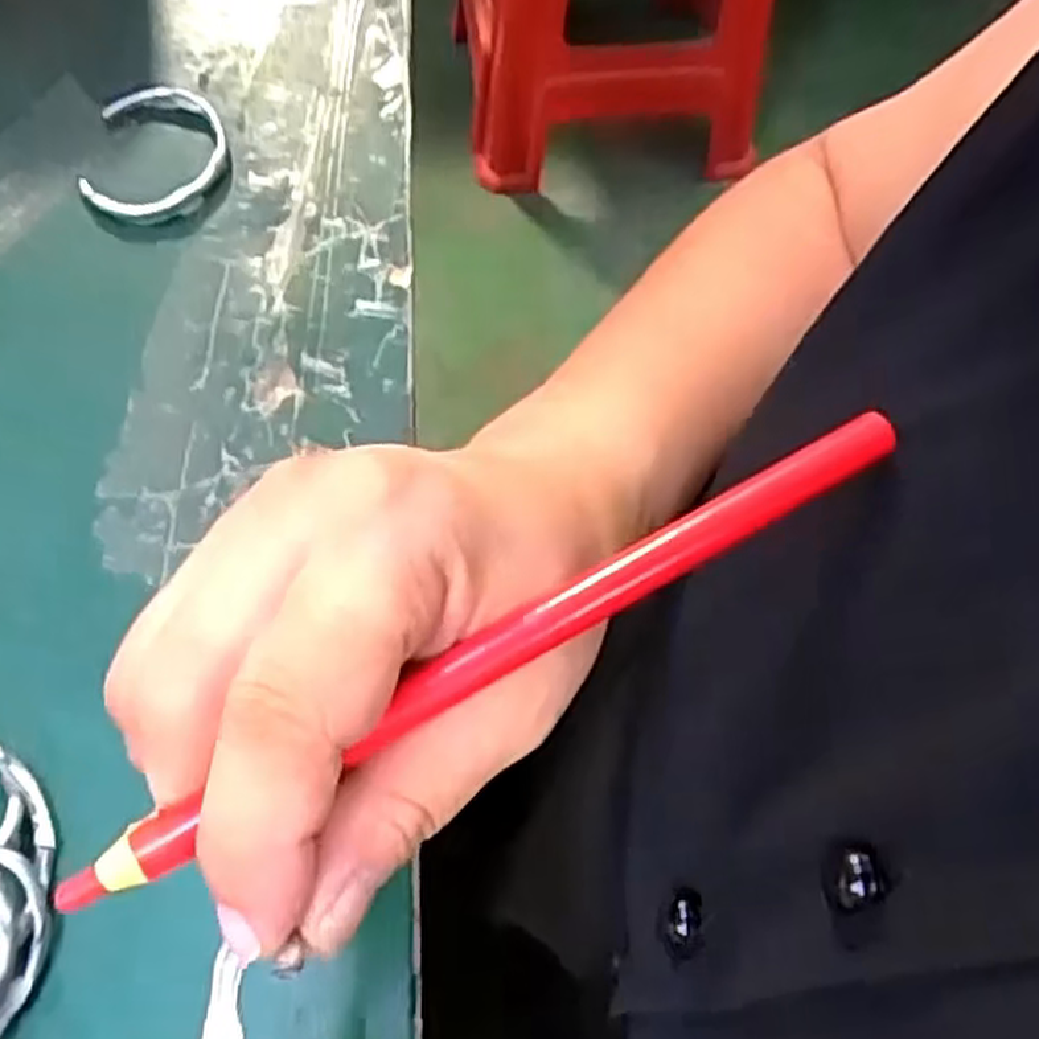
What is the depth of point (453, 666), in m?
0.179
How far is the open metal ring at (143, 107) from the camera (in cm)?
41.4
